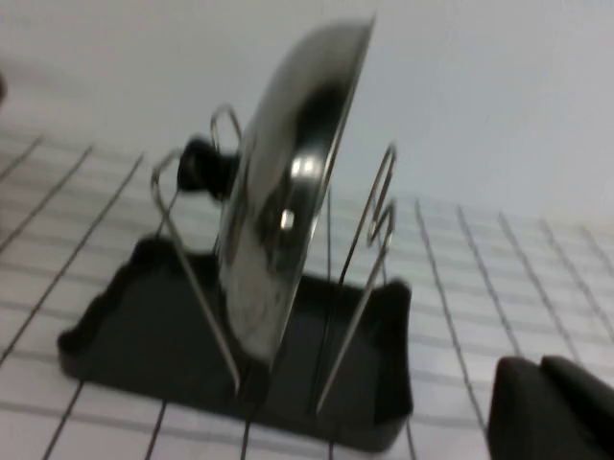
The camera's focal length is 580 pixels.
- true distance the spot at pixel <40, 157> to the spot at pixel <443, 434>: 42.7 cm
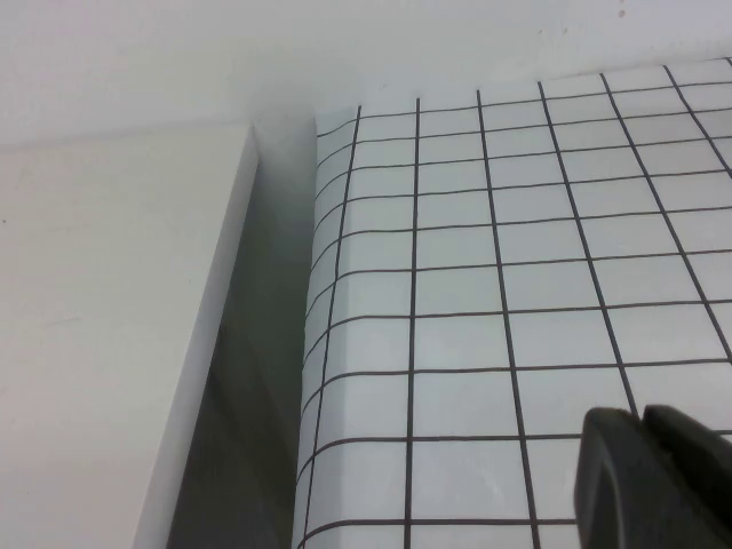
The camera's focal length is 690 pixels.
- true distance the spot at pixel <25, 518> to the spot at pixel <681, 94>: 50.6 cm
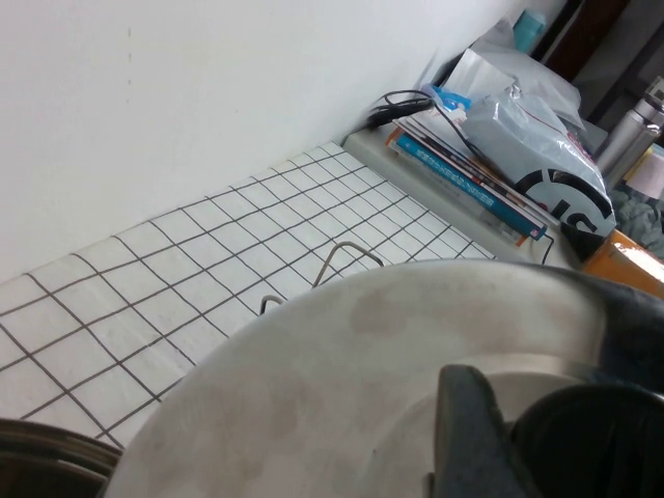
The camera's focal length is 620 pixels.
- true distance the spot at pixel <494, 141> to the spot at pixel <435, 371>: 84.9 cm
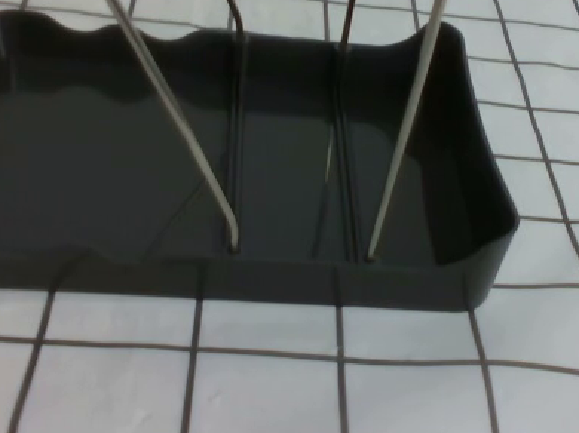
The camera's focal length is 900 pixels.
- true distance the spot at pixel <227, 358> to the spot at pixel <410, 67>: 18.0 cm
